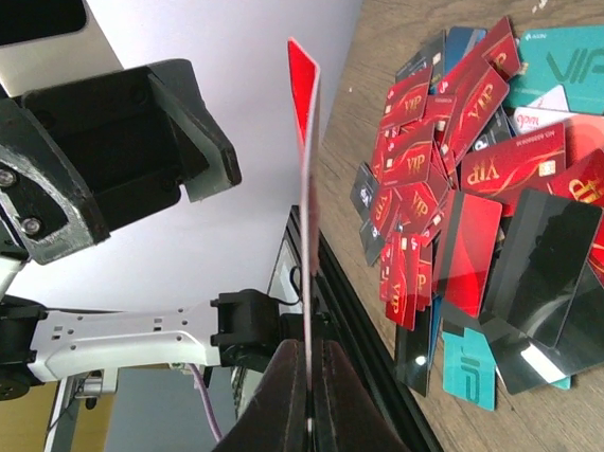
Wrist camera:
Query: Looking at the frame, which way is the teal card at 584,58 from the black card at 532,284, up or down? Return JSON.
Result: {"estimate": "up"}
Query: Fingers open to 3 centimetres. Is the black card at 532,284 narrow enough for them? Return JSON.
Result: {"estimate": false}
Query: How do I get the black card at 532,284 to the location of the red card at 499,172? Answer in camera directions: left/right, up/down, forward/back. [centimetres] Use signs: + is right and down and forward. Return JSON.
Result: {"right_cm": -0.3, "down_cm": -7.3, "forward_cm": 3.7}
